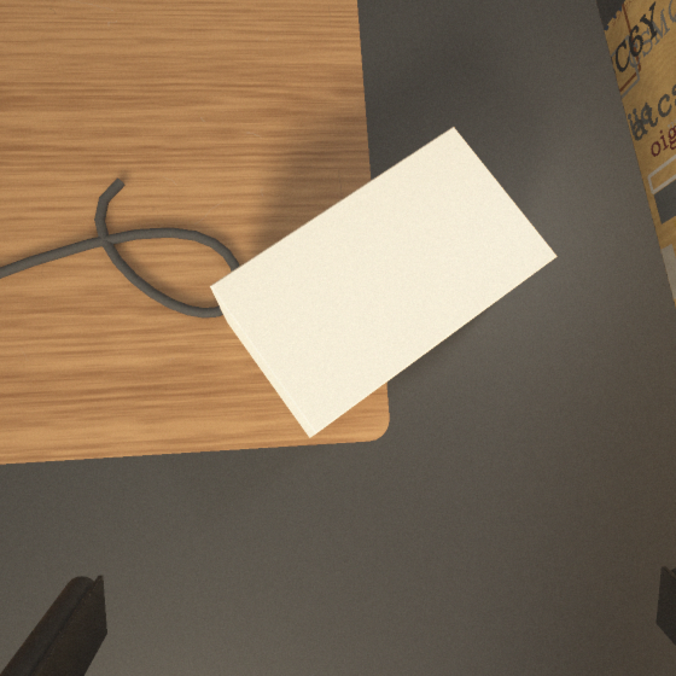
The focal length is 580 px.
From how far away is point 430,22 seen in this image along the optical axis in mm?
424

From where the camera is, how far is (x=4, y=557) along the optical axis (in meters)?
0.334

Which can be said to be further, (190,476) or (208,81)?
(208,81)

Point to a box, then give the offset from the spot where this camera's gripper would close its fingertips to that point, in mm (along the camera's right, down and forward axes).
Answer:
[379, 279], offset (13, -74, 195)

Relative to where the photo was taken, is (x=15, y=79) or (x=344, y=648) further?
(x=15, y=79)

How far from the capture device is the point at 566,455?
37.2 centimetres

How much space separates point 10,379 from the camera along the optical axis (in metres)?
0.352

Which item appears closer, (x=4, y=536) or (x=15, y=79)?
(x=4, y=536)

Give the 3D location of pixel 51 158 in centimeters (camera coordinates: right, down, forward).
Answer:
(-18.6, -11.7, 38.0)

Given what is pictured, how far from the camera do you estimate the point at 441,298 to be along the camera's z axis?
295mm

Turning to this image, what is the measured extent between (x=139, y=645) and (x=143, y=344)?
0.173 metres

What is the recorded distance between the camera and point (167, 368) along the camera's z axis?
0.361 m

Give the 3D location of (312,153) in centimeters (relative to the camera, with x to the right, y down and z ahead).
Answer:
(-1.8, -12.5, 39.6)

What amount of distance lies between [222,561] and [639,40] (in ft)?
2.102

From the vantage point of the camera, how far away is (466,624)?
13.68 inches

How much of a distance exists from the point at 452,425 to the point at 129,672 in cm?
23.5

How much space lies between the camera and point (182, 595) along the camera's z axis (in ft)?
1.108

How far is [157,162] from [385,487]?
25.6 centimetres
